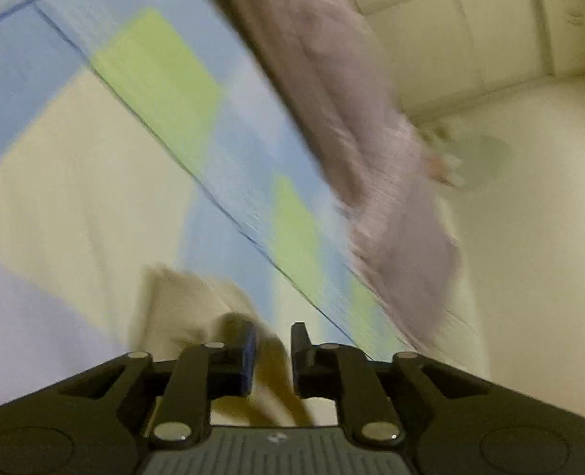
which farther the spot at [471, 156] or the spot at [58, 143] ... the spot at [471, 156]
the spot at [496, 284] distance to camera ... 1.456 m
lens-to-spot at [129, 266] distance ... 0.211 m
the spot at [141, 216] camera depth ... 0.238 m
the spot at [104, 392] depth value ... 0.073 m
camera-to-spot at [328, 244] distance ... 0.625 m
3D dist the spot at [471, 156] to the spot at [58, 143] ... 2.141 m
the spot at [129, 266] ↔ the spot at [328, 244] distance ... 0.447 m
